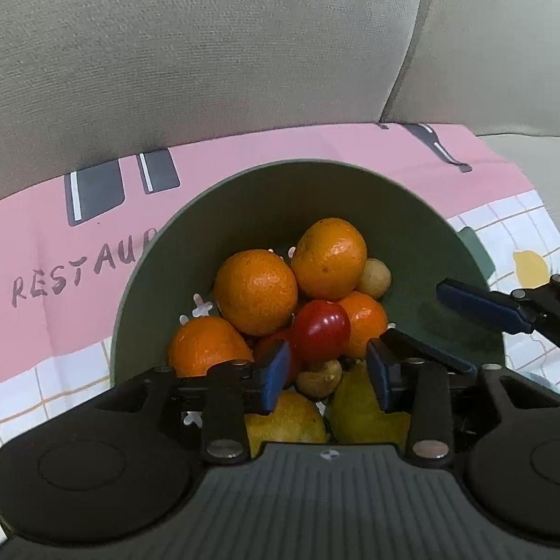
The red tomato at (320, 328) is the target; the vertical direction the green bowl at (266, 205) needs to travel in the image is down.
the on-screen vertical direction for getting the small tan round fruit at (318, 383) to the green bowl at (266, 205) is up
